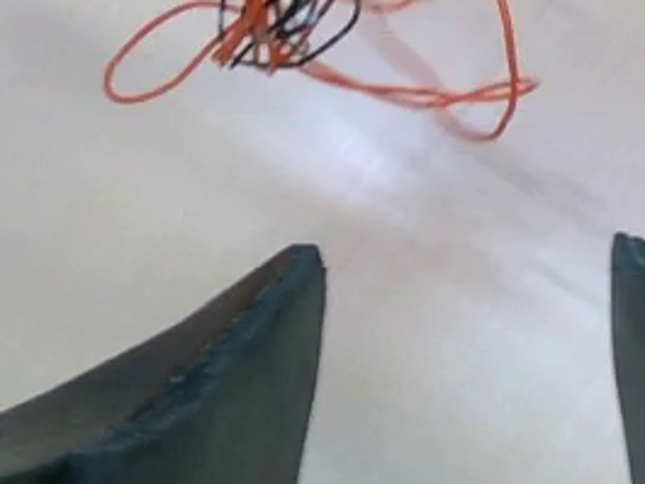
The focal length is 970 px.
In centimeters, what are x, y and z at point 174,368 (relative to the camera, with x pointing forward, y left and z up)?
(10.0, 1.4, -1.2)

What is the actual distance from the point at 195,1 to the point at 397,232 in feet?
0.445

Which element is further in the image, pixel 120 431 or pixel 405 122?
pixel 405 122

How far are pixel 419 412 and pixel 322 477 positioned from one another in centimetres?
3.9

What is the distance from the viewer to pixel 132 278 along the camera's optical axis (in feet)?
1.240

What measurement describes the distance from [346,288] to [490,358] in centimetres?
5.8

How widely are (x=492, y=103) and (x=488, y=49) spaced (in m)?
0.022

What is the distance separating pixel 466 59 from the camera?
35.6 centimetres

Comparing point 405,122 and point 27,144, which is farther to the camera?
point 27,144

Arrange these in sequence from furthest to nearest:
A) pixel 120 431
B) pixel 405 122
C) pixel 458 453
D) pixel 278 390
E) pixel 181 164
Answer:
pixel 181 164 → pixel 405 122 → pixel 458 453 → pixel 278 390 → pixel 120 431

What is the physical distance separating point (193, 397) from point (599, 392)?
0.244 m

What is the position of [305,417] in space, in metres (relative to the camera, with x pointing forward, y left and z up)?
(0.136, 0.002, -0.023)

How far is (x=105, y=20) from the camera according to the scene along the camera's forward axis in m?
0.414

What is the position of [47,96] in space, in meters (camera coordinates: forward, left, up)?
(0.412, 0.110, 0.060)

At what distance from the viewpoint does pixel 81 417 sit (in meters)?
0.088

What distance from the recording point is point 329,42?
1.210ft

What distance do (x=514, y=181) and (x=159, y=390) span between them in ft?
0.852

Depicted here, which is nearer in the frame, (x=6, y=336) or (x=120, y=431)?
(x=120, y=431)

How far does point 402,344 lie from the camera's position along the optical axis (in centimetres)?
33.7

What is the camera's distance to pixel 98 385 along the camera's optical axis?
97 millimetres

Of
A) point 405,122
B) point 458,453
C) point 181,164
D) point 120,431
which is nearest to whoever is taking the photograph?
point 120,431

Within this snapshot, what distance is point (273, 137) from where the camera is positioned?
1.227 feet

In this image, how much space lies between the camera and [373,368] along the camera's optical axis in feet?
1.111
